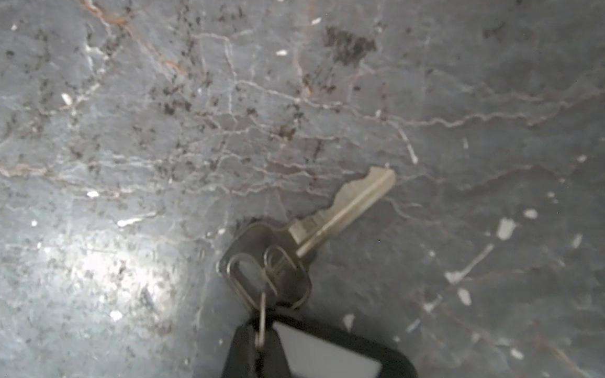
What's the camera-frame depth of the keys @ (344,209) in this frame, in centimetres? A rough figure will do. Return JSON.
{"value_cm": 10}
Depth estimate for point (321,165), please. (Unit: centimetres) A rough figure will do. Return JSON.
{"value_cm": 10}
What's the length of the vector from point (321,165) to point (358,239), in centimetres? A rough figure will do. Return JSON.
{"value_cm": 2}
